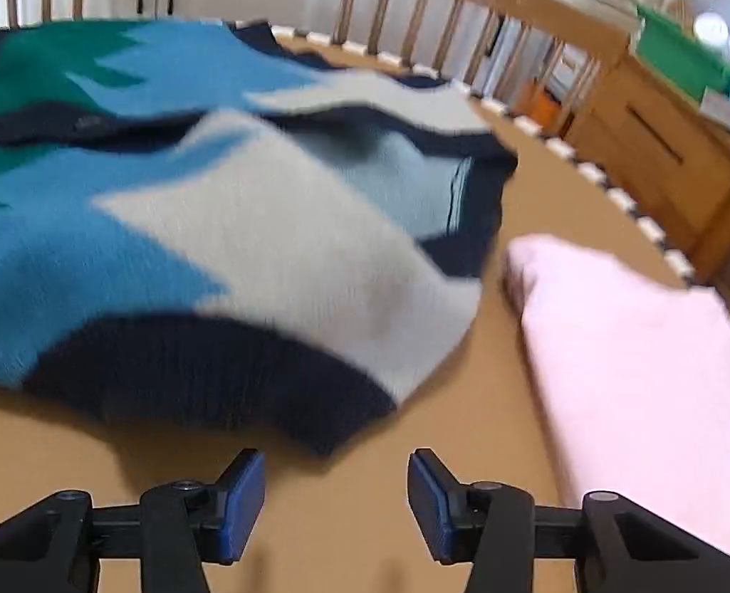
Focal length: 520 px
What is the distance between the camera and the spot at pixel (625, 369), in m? around 0.29 m
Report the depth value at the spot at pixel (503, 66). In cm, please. around 125 cm
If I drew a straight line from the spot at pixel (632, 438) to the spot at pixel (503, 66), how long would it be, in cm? around 121 cm
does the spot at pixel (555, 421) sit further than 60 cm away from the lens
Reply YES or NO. NO
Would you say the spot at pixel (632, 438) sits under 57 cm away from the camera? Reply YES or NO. YES
